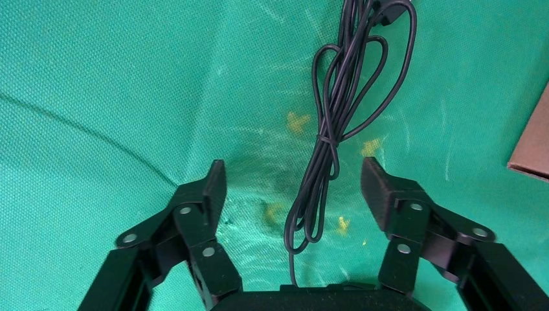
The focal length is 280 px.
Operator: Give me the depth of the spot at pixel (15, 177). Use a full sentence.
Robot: The camera sees the spot at pixel (15, 177) at a depth of 14.1 cm.
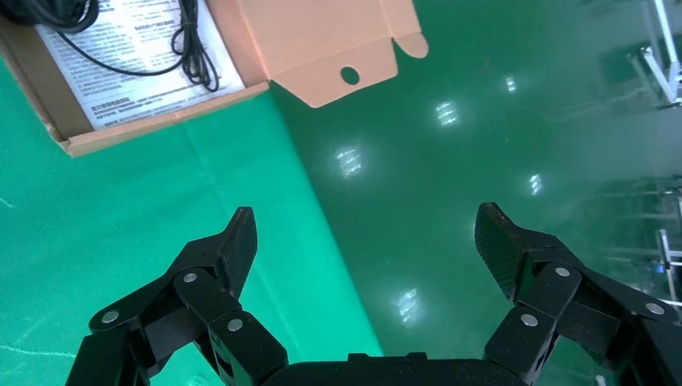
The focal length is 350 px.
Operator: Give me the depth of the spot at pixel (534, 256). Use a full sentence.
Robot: The camera sees the spot at pixel (534, 256) at a depth of 11.0 cm.
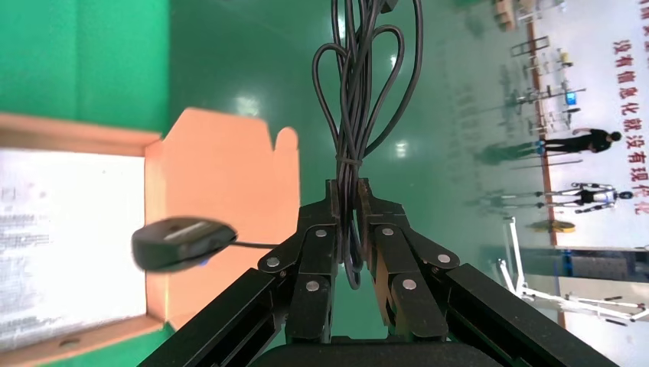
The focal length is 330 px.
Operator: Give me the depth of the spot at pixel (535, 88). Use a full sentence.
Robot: The camera sees the spot at pixel (535, 88) at a depth of 463.8 cm.
